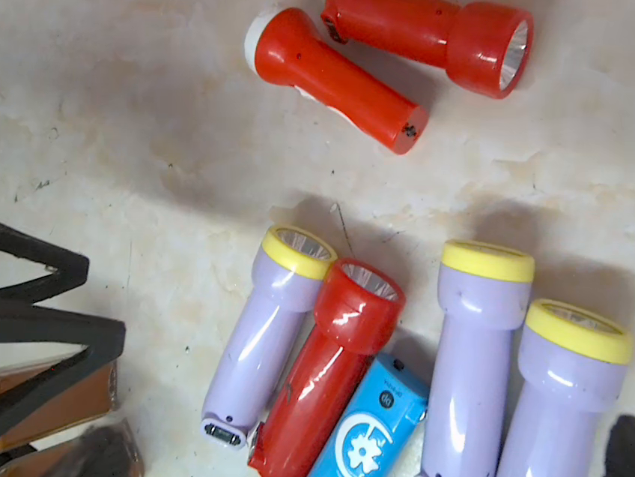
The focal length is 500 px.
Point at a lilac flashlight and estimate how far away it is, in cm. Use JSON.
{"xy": [296, 256], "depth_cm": 28.2}
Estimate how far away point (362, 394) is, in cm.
27.0
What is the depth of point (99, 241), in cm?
40.5
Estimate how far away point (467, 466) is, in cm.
23.9
